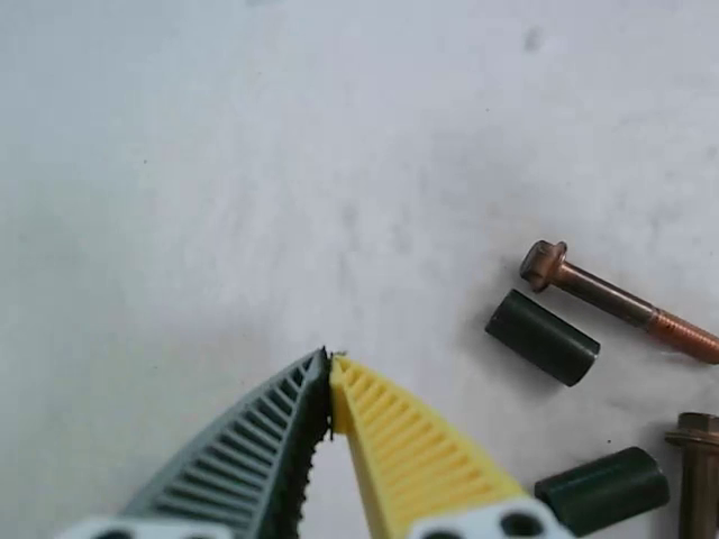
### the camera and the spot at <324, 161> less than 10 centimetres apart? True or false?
False

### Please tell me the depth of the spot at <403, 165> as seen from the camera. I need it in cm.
Maybe 21.1 centimetres.

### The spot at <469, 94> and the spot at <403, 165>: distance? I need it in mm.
49 millimetres or so.

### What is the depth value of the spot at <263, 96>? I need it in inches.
The spot at <263, 96> sits about 9.3 inches away.

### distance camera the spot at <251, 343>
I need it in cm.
It's about 18.2 centimetres away.

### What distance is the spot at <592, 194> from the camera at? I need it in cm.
I'd estimate 20.3 centimetres.

